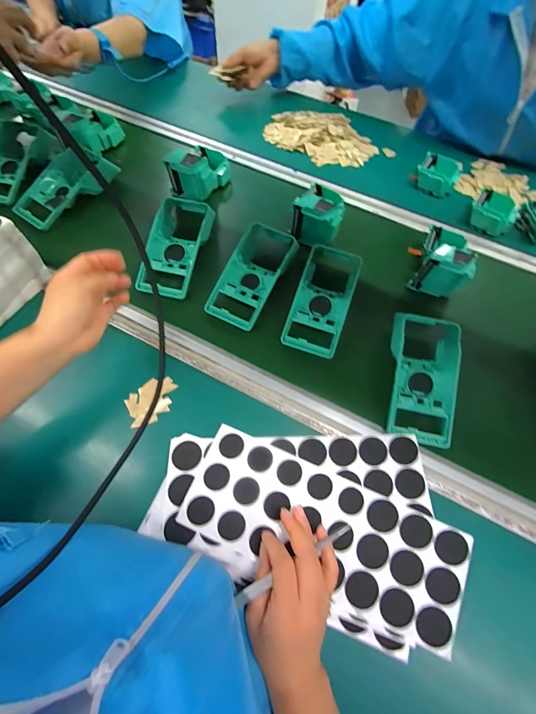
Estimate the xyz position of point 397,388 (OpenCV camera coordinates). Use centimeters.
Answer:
(17.7, 4.3, 42.8)

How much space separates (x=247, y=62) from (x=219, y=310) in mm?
650

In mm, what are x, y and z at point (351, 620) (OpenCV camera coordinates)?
(85, 269, 318)

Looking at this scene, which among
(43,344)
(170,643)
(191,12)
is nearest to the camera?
(170,643)

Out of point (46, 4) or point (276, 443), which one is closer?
point (276, 443)

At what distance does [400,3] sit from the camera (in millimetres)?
650

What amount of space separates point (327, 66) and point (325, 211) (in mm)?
514

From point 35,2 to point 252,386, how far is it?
4.422ft

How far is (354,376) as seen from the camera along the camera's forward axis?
0.480m

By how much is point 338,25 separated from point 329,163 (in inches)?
13.33

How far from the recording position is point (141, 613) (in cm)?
22.8

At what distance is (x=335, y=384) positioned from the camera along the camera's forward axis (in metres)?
0.486

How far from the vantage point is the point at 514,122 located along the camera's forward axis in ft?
2.055

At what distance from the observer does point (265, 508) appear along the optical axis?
348 mm

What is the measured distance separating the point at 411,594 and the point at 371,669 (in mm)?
305

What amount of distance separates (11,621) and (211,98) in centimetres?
95.7

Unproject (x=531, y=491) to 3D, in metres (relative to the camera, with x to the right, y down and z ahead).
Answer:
(0.331, 0.168, 0.392)

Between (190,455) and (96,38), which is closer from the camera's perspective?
(190,455)

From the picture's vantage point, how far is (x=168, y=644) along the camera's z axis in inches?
8.17

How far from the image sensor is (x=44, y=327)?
0.321m

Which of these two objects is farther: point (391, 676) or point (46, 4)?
point (46, 4)

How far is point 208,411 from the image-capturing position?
0.409 m

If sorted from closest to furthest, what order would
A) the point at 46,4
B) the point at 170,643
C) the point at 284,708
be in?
1. the point at 170,643
2. the point at 284,708
3. the point at 46,4
